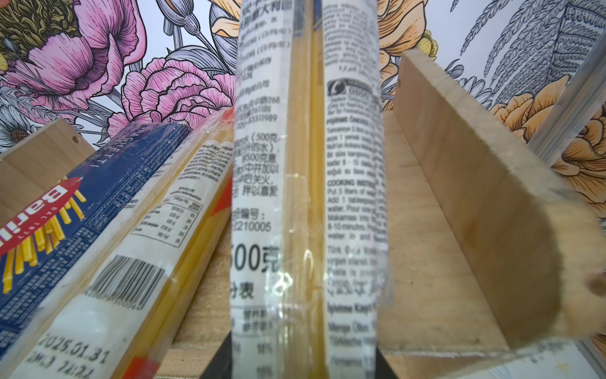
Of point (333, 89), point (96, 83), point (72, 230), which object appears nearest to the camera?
point (333, 89)

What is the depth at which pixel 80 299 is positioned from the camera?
9.9 cm

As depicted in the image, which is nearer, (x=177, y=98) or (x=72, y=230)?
(x=72, y=230)

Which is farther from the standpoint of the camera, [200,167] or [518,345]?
[200,167]

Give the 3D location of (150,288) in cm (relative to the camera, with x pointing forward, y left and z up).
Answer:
(10.9, 7.6, -4.2)

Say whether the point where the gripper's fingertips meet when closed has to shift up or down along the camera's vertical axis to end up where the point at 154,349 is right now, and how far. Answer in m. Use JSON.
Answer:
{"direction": "down", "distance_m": 0.018}

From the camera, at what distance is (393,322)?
106mm

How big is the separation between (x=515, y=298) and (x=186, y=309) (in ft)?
0.530

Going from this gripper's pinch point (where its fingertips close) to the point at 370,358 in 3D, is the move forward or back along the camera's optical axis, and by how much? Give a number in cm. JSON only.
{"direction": "back", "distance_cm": 3.9}

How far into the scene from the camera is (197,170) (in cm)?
15.8

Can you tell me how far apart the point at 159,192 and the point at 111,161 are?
8.1 centimetres

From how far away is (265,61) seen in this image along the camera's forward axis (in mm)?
81

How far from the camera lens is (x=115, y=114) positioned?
0.391m

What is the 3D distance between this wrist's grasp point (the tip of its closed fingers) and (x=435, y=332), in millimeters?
67

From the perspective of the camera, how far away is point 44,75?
343 millimetres

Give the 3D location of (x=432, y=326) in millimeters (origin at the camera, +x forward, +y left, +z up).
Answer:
(102, -65, -56)

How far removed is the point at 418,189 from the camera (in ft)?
0.503

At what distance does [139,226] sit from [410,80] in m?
0.221

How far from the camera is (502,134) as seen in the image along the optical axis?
9.9 cm

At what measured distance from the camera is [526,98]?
399 millimetres

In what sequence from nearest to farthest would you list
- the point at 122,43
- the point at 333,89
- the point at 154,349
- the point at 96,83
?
the point at 333,89
the point at 154,349
the point at 122,43
the point at 96,83

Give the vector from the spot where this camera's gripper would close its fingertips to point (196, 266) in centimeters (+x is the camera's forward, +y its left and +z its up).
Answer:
(3.7, 6.1, 1.2)

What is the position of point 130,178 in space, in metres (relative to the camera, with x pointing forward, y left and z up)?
(0.182, 0.143, 0.018)

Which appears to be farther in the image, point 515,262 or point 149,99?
point 149,99

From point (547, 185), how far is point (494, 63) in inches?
16.59

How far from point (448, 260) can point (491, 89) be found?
43.7 centimetres

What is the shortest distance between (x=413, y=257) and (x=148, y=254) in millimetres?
149
